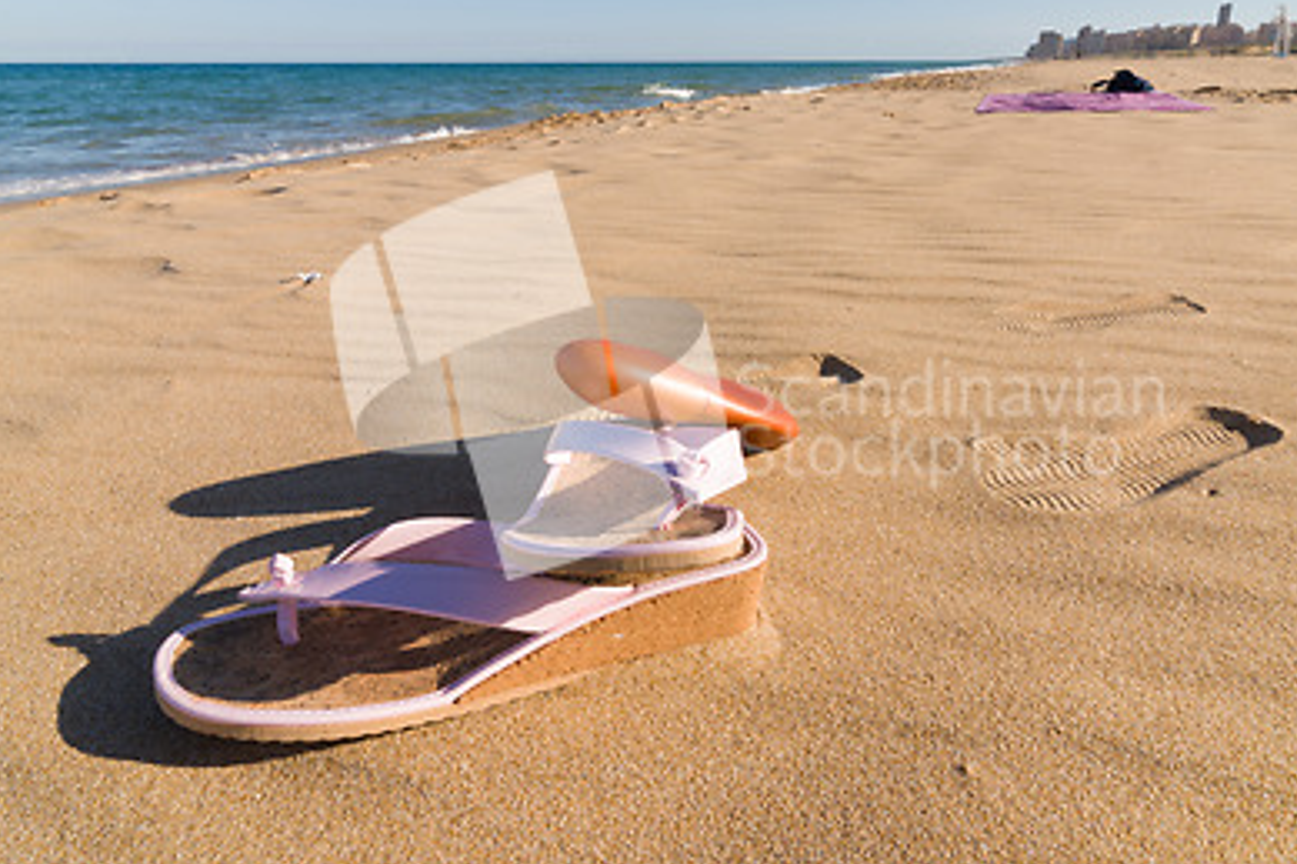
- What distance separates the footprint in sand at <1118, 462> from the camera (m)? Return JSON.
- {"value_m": 0.776}
